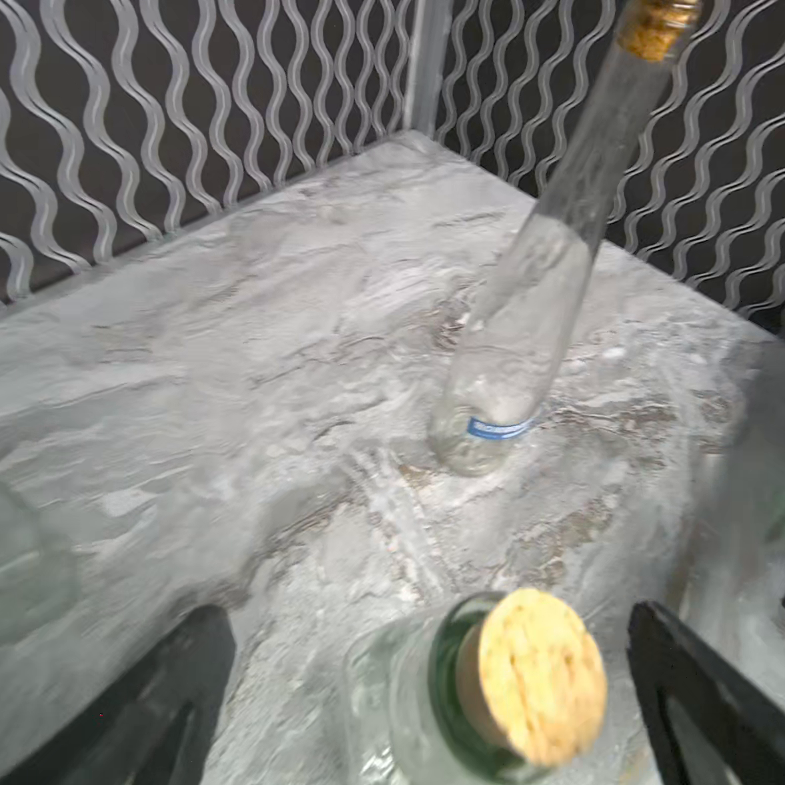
sideways alignment to the tall corked bottle near (513,343): right: 49 millimeters
the tall corked bottle near (513,343) camera range: 282 millimeters
